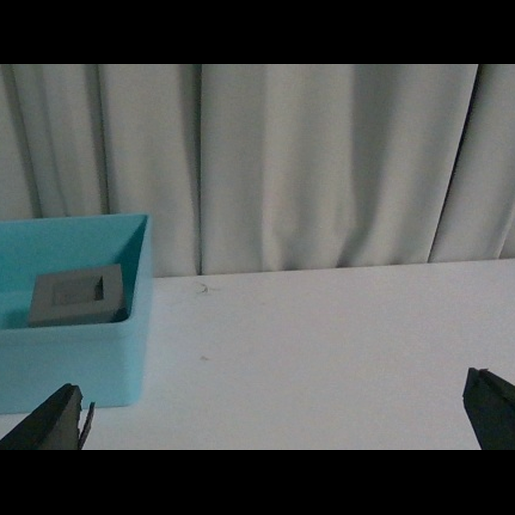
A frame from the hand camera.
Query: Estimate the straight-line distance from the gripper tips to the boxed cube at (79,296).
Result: 39.7 cm
